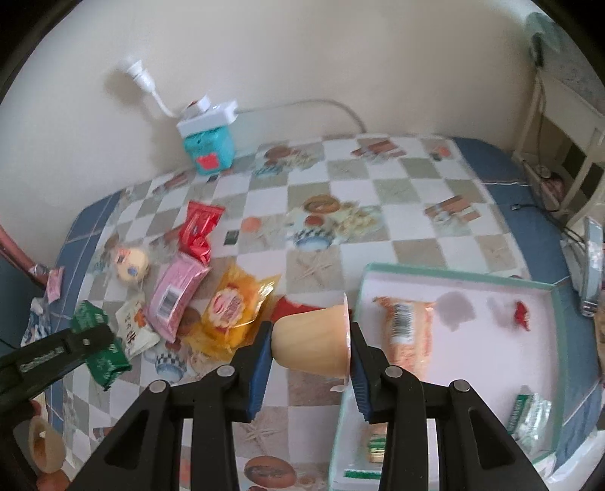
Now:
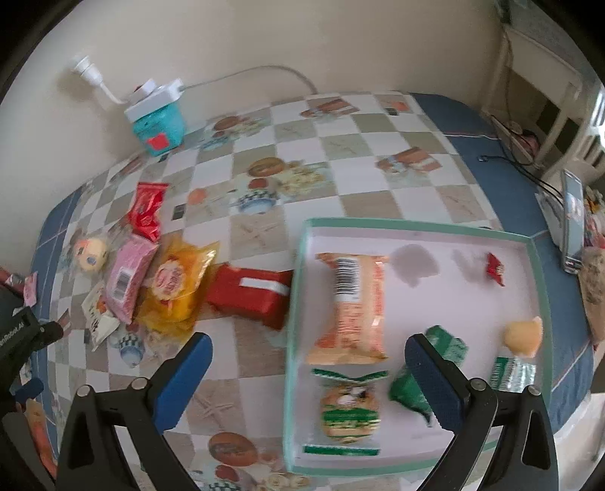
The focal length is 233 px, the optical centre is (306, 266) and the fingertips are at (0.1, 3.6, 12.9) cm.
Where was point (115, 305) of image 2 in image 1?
[158, 322]
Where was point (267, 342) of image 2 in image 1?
[320, 375]
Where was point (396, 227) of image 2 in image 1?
[443, 276]
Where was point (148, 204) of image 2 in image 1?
[203, 226]
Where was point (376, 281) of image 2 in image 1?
[426, 325]
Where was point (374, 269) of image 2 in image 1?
[425, 314]
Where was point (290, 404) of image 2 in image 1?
[340, 431]
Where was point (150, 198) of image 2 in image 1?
[205, 221]
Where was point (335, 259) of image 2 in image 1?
[392, 304]
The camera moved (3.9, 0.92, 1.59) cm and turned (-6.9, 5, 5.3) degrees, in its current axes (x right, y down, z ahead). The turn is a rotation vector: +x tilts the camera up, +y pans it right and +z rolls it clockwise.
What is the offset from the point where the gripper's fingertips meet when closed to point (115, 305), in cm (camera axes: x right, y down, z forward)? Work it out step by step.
Match in image 1: (158, 322)
Lens distortion: too large to triangulate
Depth ≈ 20.4 cm
Right of the camera ≈ -22.7 cm
Down from the camera ≈ 4.7 cm
Offset = (right, down, depth) - fingertips = (-22.7, 4.7, 20.4) - (0.1, 3.6, 12.9) = (-22.8, 1.1, 7.5) cm
If I closed now, would that point be between the fingertips? no
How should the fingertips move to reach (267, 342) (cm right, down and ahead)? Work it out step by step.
Match in image 1: (320, 375)
Lens distortion: too large to triangulate
Depth ≈ 20.6 cm
Right of the camera ≈ -3.6 cm
Down from the camera ≈ 7.1 cm
Offset = (right, down, depth) - fingertips = (-3.6, 7.1, 20.6) - (0.1, 3.6, 12.9) = (-3.7, 3.5, 7.7) cm
If I closed now, would that point be between the fingertips? no
